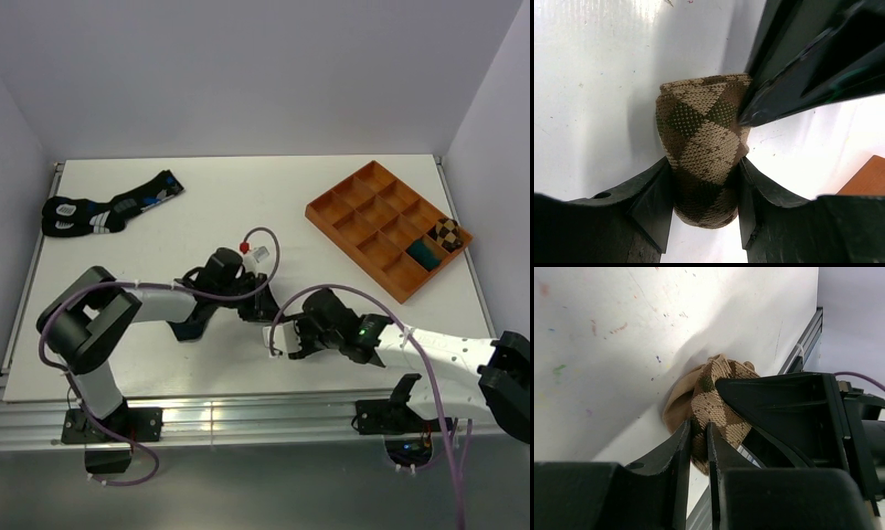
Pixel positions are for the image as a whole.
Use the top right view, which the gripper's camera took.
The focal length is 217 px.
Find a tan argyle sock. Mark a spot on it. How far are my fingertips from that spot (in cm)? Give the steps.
Where the fingertips would meet: pixel (706, 157), depth ≈ 14.9 cm
Tan argyle sock: pixel (701, 148), depth ≈ 10.6 cm
Forward = object depth - fingertip depth = 10.6 - 14.9 = -4.3 cm
Right of the fingertips ≈ -0.1 cm
Down from the fingertips ≈ -1.0 cm
Straight-line distance = sqrt(forward^2 + right^2 + down^2) = sqrt((-4.3)^2 + (-0.1)^2 + (-1.0)^2) = 4.4 cm
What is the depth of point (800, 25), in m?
0.076
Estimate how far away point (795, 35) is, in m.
0.078
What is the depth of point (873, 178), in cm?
32.2
